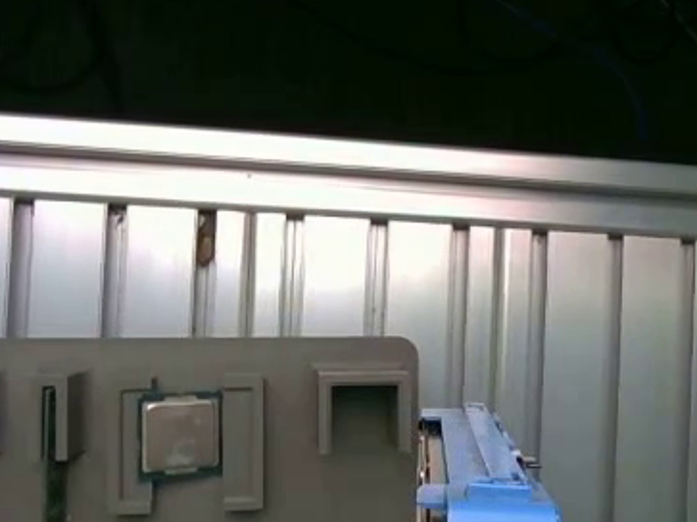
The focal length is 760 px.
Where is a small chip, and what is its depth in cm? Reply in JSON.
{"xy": [177, 423], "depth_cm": 33.1}
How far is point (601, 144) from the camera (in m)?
1.277
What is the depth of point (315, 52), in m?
1.191
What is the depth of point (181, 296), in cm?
34.9
